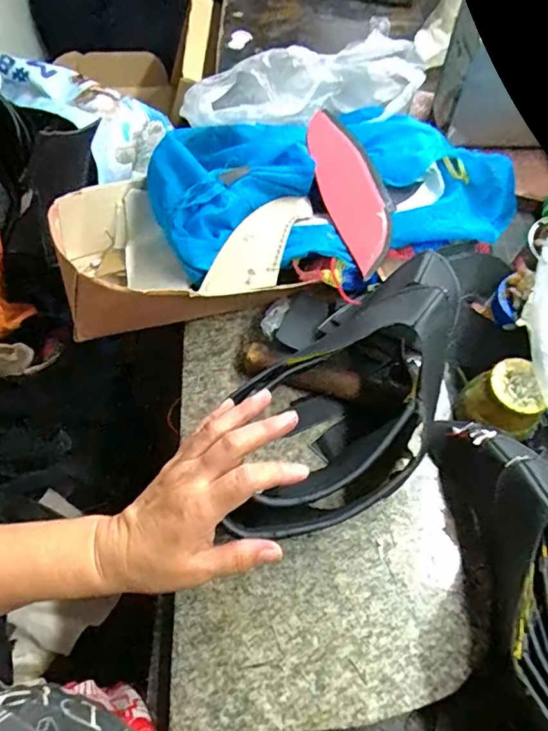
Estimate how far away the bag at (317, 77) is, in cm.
58.6
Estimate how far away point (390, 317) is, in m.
0.405
